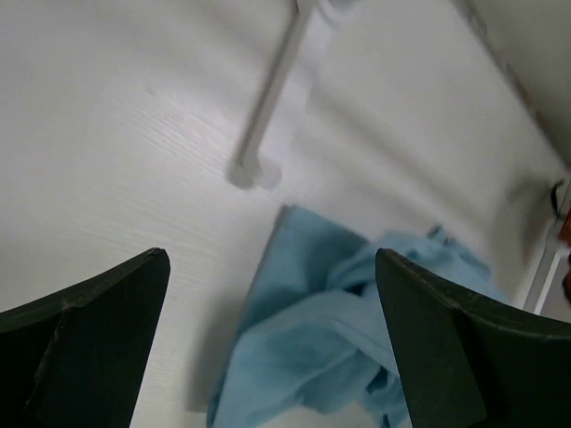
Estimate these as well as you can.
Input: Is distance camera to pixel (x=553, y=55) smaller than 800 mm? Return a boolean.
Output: true
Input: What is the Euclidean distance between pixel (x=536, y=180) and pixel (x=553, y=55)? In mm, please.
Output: About 239 mm, straight-line.
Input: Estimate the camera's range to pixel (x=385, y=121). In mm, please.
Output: 413 mm from the camera.
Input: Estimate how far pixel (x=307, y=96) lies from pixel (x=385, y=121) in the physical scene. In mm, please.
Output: Roughly 131 mm in a straight line.
